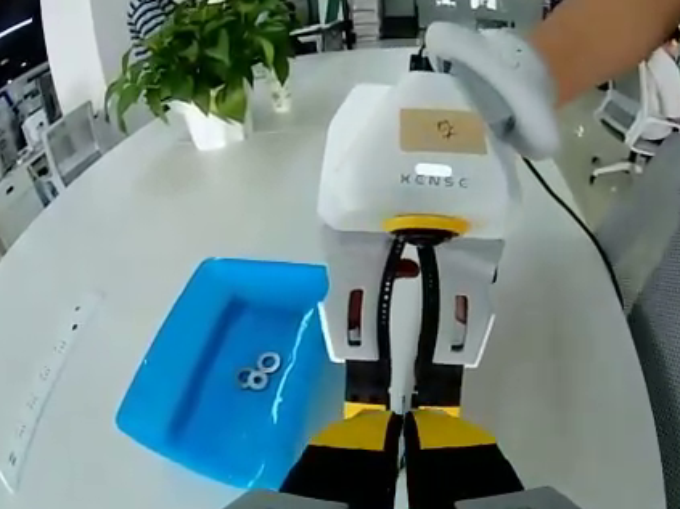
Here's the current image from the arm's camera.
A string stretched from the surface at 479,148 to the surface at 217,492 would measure 0.251 m.
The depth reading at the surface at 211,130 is 0.616 m.
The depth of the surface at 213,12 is 0.468 m.
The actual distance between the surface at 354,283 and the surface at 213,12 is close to 0.598 m.
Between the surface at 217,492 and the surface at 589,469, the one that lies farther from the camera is the surface at 217,492.
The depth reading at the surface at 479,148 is 0.087 m.
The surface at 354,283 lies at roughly 0.158 m from the camera.
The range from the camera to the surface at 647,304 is 0.226 m.
